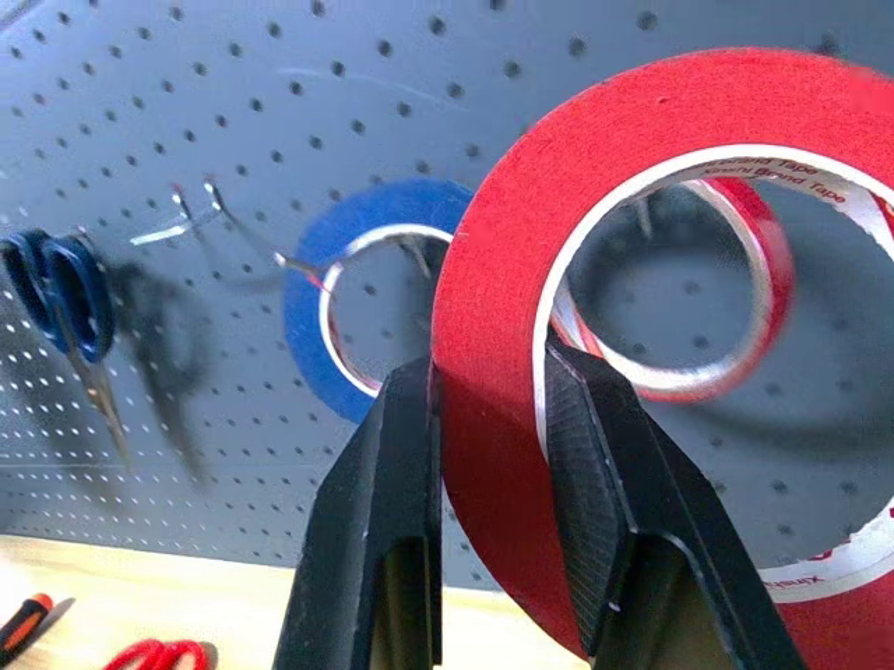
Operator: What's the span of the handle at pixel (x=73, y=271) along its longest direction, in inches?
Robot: Somewhere around 3.0 inches.
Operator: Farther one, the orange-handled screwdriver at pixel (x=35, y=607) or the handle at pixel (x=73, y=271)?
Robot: The orange-handled screwdriver is farther.
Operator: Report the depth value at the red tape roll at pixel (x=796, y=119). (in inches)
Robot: 3.4 inches.
